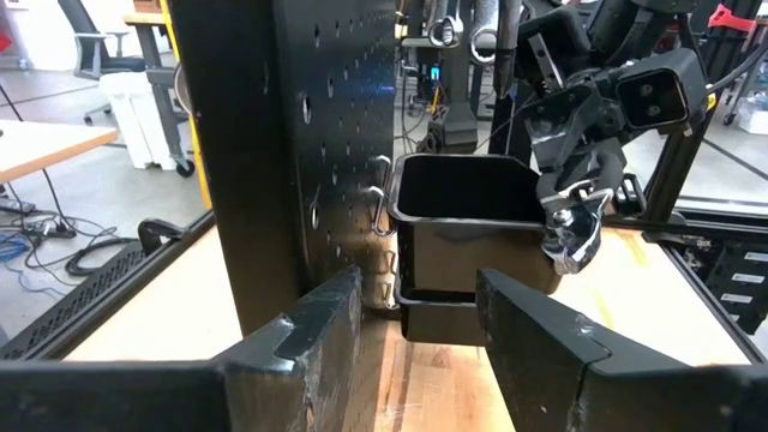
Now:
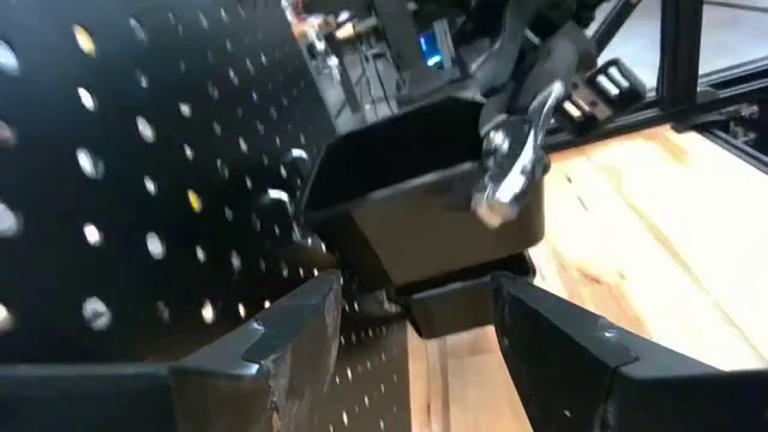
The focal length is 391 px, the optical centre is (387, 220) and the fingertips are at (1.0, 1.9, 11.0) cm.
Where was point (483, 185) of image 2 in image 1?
[557, 247]
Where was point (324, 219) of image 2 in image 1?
[408, 223]
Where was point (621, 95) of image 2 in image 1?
[627, 202]
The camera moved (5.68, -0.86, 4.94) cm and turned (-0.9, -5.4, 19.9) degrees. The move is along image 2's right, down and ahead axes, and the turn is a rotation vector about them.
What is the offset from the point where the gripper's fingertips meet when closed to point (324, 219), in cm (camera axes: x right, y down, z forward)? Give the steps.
Match in image 1: (408, 223)
Lens distortion: small
Corrected for the turn = (408, 223) rotated by (0.9, 5.4, -19.9) degrees = (443, 203)
Shift in x = 443 - 324 = 119 px
Pixels from centre = 443 - 387 = 56 px
Depth = (focal length · move right - pixels from centre · move ahead) / shift = (391 · 5.68 - 56 · 4.94) / 119 = (2220.88 - 276.64) / 119 = 1944.24 / 119 = 16.3 cm
Right of the camera = (x - centre x) · depth / focal length = (324 - 387) · 16.3 / 391 = -2.6 cm
Down from the camera = (y - centre y) · depth / focal length = (219 - 220) · 16.3 / 391 = 0.0 cm
Offset = (right, down, depth) - fingertips = (-2.6, 0.0, 16.3) - (1.0, 1.9, 11.0) = (-3.6, -1.9, 5.3) cm
Between the fingers? no
